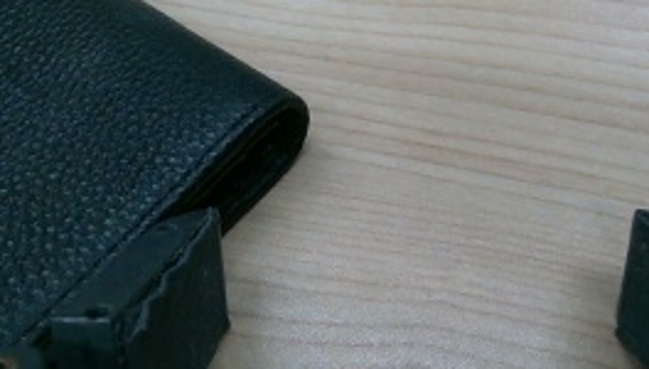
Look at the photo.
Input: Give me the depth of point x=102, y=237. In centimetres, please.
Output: 9.5
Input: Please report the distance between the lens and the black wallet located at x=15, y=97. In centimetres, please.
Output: 11.2
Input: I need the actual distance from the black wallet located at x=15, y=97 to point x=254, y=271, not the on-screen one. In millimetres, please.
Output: 59
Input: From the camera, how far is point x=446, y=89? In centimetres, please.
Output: 12.8
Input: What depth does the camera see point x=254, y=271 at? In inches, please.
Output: 4.2
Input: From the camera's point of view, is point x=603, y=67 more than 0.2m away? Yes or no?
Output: no
